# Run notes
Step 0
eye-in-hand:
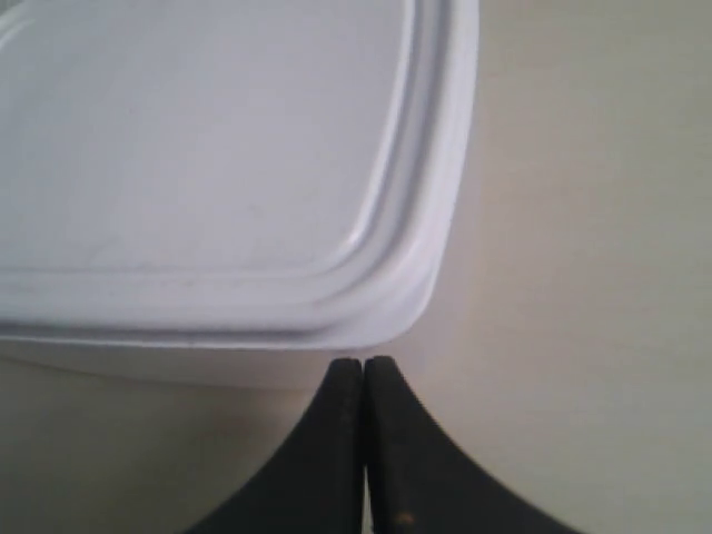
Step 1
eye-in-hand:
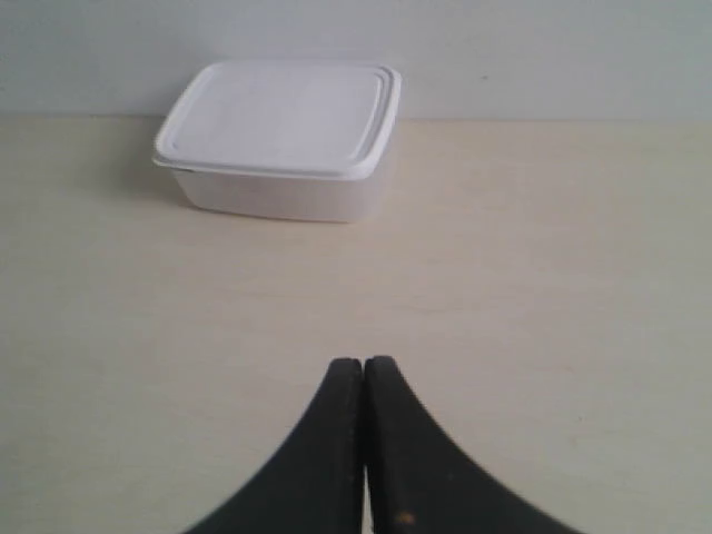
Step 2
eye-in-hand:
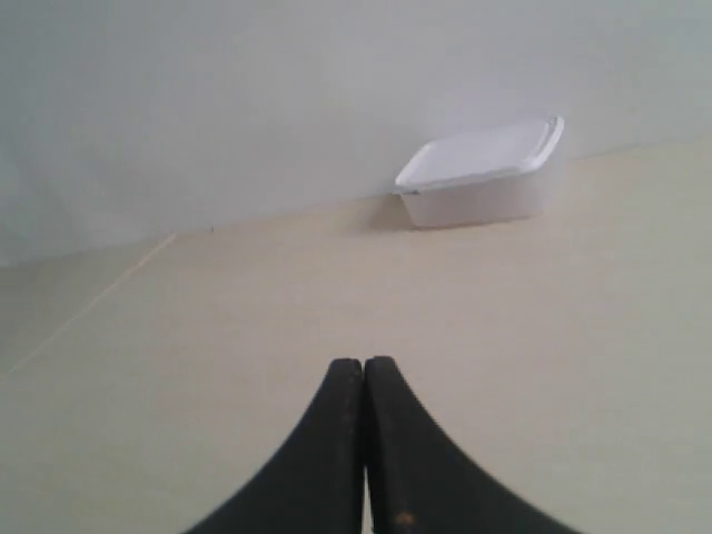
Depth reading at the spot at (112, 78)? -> ~917 millimetres
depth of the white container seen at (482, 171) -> ~595 millimetres
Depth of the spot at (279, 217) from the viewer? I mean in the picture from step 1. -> ~460 millimetres
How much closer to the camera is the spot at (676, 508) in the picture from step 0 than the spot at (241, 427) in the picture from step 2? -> 368 millimetres
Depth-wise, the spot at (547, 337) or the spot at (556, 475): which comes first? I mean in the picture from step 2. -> the spot at (556, 475)
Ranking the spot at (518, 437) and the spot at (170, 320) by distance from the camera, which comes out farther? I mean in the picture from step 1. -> the spot at (170, 320)
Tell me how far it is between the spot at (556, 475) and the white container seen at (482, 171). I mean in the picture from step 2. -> ~342 millimetres
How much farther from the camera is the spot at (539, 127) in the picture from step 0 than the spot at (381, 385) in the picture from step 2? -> 83 millimetres
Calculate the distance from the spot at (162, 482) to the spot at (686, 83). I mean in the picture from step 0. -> ~203 millimetres
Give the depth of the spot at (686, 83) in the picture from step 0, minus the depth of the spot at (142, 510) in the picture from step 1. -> -158 millimetres
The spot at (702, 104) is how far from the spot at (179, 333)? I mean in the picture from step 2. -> ~659 millimetres
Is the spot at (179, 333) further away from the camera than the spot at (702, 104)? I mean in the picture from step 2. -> yes
